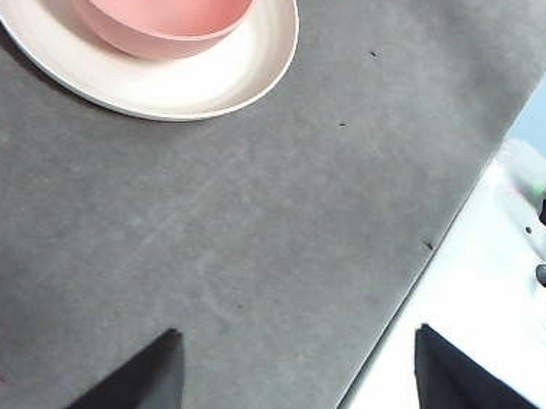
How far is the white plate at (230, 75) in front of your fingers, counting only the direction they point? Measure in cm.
~34.3 cm

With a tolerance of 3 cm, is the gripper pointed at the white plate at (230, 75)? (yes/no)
no

